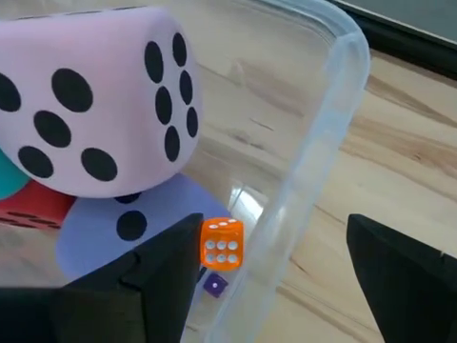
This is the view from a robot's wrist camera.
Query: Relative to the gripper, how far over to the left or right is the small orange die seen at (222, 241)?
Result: left 0.018 meters
